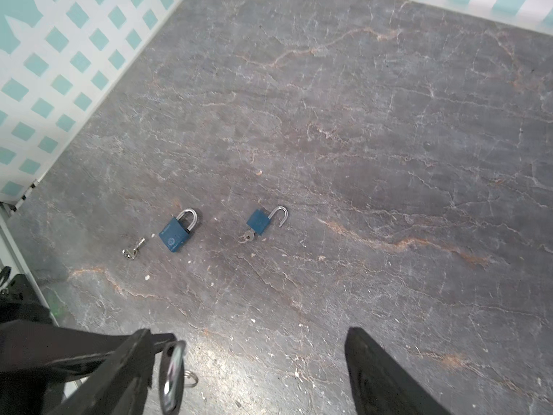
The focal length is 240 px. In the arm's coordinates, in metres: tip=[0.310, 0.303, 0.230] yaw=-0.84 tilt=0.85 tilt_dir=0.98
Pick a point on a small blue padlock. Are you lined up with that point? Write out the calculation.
Small blue padlock: at (174, 235)
Spot straight below the gripper: (297, 317)
Error right in the picture ≈ -0.169 m
Error up in the picture ≈ 0.103 m
Picture right, in the arm's axes = (cos(yaw), sin(yaw)) = (cos(-0.84), sin(-0.84)) = (0.667, -0.745)
Picture up, in the arm's axes = (-sin(yaw), cos(yaw)) = (0.745, 0.667)
Move = error right × picture right + error up × picture up = -0.169 × (0.667, -0.745) + 0.103 × (0.745, 0.667) = (-0.036, 0.195) m
Goal = tip + move = (0.310, 0.303) + (-0.036, 0.195) = (0.274, 0.498) m
Distance to move = √((-0.036)² + 0.195²) = 0.198 m
Lined up (within 0.02 m)? 0.198 ≥ 0.02, so no
